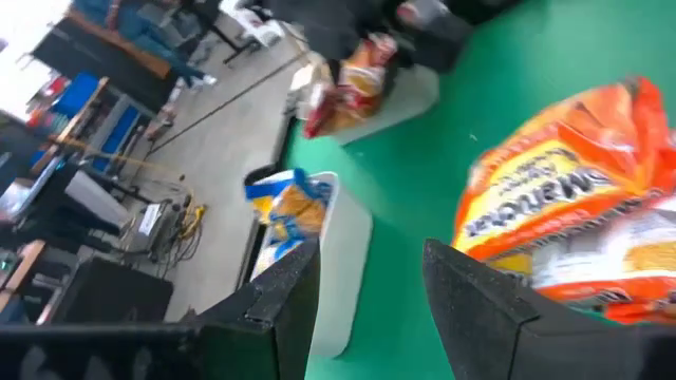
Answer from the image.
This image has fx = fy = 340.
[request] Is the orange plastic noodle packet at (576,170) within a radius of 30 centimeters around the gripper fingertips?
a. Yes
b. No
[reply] a.
